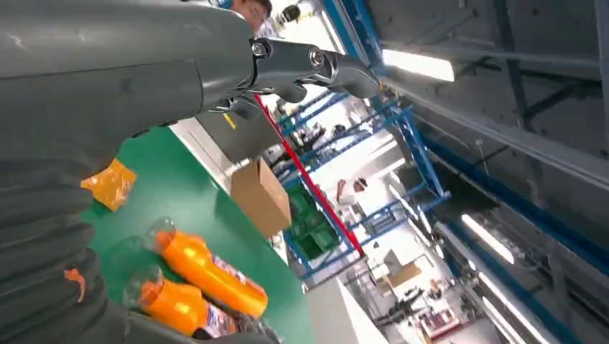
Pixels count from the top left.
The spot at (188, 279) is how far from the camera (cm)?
53.9 cm
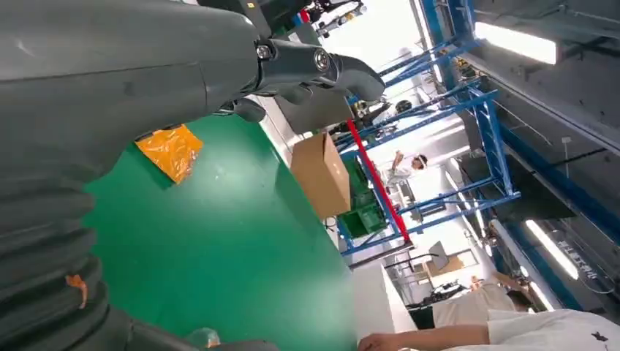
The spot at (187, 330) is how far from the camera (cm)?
37.7 cm
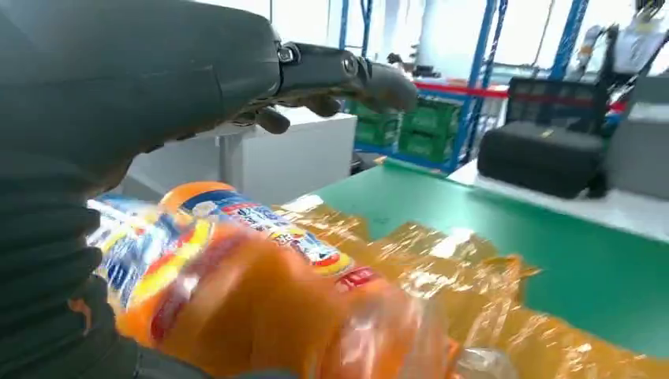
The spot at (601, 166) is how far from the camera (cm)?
73.4 cm
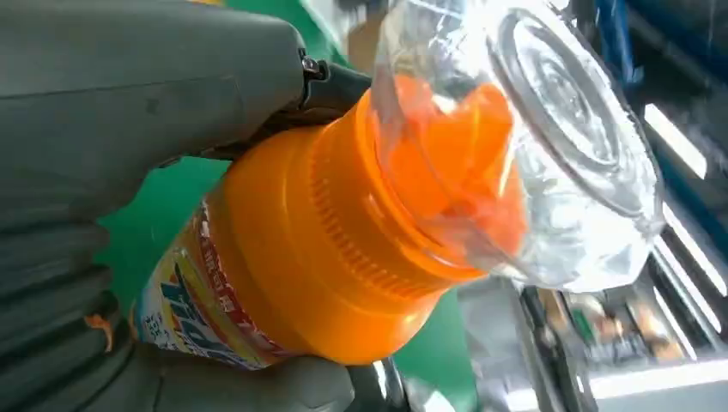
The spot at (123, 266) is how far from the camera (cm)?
25.2 cm
